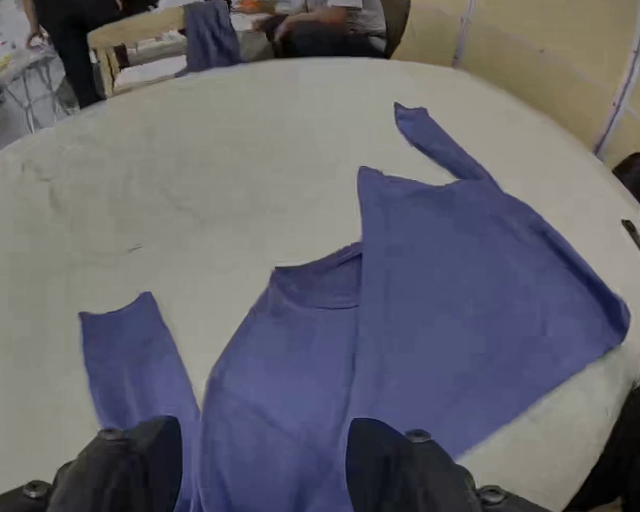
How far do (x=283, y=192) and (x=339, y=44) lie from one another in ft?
3.792

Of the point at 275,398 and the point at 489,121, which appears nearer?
the point at 275,398

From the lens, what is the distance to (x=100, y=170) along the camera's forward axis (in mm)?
401

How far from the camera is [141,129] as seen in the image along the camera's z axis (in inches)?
19.53

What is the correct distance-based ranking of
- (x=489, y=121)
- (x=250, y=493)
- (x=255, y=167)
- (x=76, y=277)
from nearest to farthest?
(x=250, y=493), (x=76, y=277), (x=255, y=167), (x=489, y=121)

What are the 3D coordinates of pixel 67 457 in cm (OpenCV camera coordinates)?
(-20.5, 16.7, 14.7)

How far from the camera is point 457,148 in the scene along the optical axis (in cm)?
51.2

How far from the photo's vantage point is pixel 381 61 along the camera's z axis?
95.8cm

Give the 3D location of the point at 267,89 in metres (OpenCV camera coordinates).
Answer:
(-0.110, -0.400, 0.643)

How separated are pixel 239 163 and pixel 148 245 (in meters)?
0.186

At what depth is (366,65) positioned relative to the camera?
87.7 centimetres

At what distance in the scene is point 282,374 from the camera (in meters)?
0.229

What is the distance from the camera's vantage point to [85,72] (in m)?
0.943

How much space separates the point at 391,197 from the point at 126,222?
1.136 ft

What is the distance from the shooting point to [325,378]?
231mm

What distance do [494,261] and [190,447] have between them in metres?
0.382

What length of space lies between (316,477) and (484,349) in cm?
19.6

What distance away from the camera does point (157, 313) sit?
250 mm

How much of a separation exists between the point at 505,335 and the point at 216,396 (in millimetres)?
287

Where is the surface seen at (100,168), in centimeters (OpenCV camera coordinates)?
(-36.3, -16.2, 40.5)

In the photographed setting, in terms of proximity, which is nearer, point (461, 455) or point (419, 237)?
point (461, 455)

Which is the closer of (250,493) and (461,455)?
(250,493)

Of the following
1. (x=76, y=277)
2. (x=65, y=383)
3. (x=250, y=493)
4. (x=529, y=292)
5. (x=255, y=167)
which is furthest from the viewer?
(x=255, y=167)
